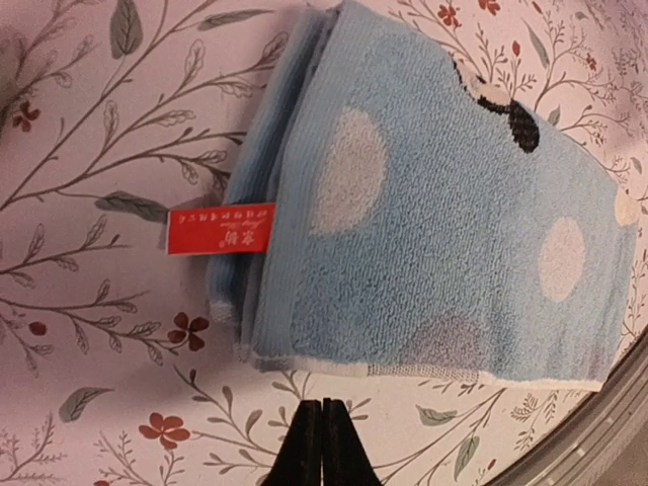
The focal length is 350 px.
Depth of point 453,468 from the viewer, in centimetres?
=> 15.7 cm
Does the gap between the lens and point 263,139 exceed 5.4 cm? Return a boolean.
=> true
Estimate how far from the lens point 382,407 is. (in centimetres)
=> 13.9 cm
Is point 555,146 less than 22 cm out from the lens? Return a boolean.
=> true
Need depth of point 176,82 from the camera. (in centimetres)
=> 10.6 cm
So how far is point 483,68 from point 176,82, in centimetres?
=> 13.7 cm
